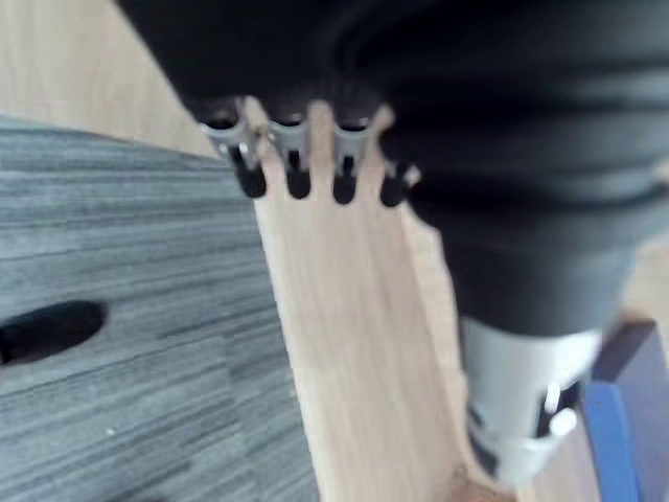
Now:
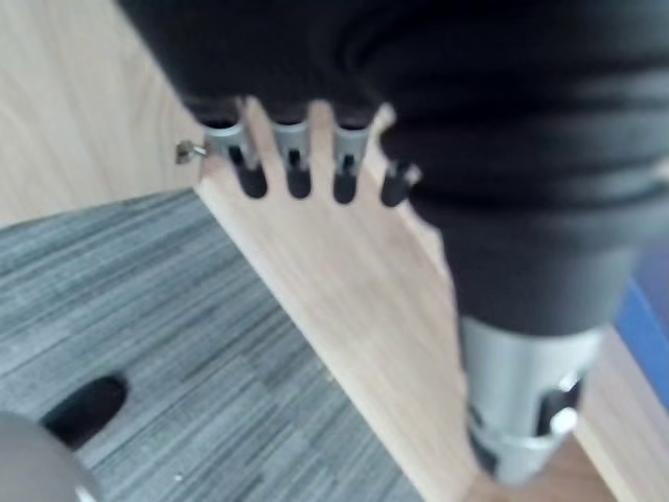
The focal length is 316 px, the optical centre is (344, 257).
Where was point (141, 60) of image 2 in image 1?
hidden
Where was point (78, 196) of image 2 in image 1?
[150, 131]
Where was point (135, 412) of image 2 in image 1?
[100, 349]
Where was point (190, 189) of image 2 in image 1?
hidden
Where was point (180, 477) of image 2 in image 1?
[112, 431]
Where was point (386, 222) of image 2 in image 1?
[399, 269]
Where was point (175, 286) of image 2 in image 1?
[191, 246]
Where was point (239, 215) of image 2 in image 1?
[276, 208]
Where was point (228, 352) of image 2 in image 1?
[210, 328]
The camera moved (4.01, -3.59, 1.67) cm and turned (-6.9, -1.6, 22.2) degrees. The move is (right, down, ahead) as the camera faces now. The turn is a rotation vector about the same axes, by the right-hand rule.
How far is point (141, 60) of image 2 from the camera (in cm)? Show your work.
Match in image 1: hidden, so can't triangulate
Depth ≈ 28.9 cm
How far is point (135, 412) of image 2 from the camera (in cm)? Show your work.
Match in image 1: (100, 349)
Lens distortion: small
Without the rotation = (100, 349) rotated by (6.9, 1.6, -22.2) degrees = (166, 386)
Parallax in x = 166 - 135 = 31 px
Pixels from centre = 166 - 344 = -178 px
Depth = (focal length · move right - pixels from centre · move ahead) / parallax = (316 · 4.01 - (-178) · 1.67) / 31 = (1267.16 - (-297.26)) / 31 = 1564.42 / 31 = 50.5 cm
